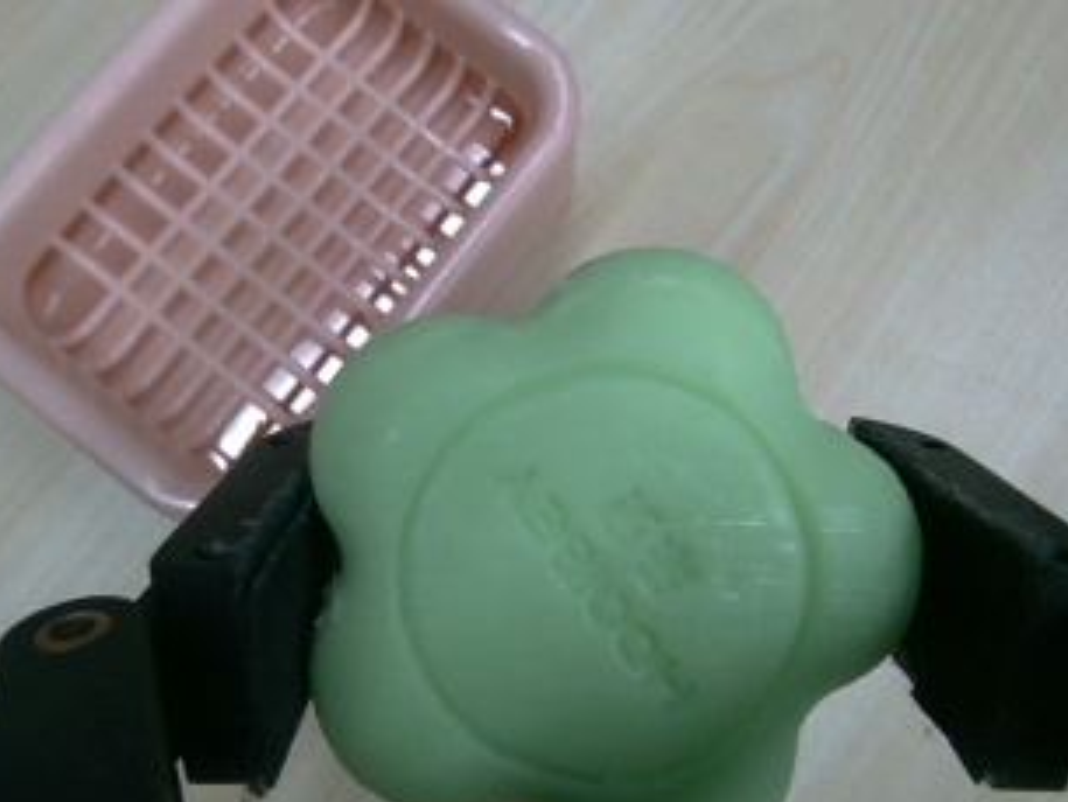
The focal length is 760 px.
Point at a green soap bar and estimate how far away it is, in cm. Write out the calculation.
Location: (628, 541)
Edge pixels: (341, 544), (919, 544)
Size in the image = 919 - 341 = 578 px
Actual size ≈ 5.8 cm
Depth = focal length × actual size / size in the image = 760 × 5.8 / 578 = 7.6 cm
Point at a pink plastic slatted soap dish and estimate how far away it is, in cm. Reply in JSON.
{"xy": [299, 169], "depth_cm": 17.3}
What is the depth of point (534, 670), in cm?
7.1
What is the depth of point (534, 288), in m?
0.183
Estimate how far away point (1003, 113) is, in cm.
19.4
